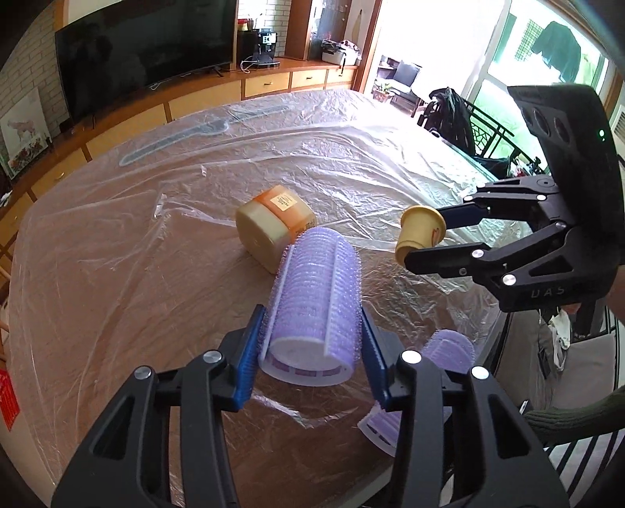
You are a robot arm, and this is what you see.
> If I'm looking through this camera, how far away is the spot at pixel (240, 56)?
approximately 1.292 metres
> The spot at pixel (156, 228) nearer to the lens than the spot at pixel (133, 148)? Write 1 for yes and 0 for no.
1
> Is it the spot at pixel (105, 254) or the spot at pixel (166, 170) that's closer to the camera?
the spot at pixel (105, 254)
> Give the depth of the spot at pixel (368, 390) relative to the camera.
approximately 0.131 metres
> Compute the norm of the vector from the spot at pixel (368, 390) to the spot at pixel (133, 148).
approximately 0.375 metres
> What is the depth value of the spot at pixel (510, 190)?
approximately 0.134 metres
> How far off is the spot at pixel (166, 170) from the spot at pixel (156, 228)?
approximately 0.083 metres
